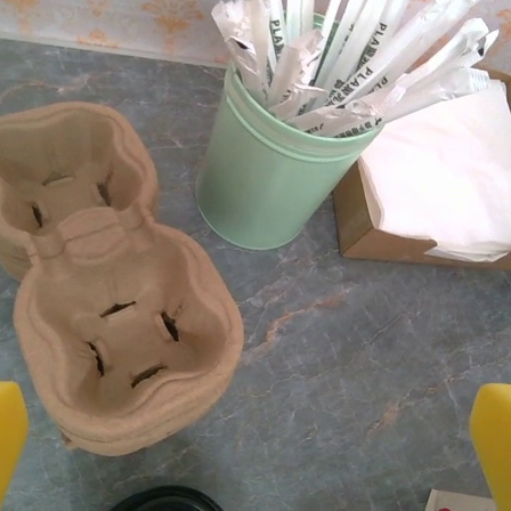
The napkin box at [359, 240] is located 30 centimeters from the end effector's fingertips.
